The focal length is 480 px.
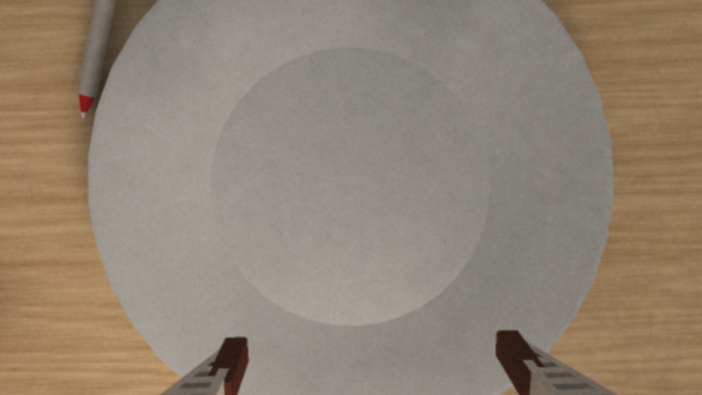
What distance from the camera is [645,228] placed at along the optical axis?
9.93 inches

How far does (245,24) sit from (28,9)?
0.116 metres

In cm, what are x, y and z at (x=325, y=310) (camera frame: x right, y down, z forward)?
(-1.4, 6.1, 26.0)

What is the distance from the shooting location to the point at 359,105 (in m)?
0.246

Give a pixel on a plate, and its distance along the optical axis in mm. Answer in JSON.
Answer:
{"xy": [351, 185], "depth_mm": 251}

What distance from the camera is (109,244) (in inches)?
9.48

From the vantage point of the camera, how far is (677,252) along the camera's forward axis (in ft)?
0.831

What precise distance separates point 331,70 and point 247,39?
44mm

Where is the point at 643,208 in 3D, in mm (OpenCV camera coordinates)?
(154, 6, 251)

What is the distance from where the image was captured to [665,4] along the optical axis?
0.238 metres

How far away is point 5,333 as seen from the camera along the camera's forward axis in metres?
0.272

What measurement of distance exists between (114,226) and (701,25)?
1.018ft

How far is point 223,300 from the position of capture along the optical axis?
25.6 cm

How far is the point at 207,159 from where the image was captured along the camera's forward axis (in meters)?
0.251

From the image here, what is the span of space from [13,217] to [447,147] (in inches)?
9.29
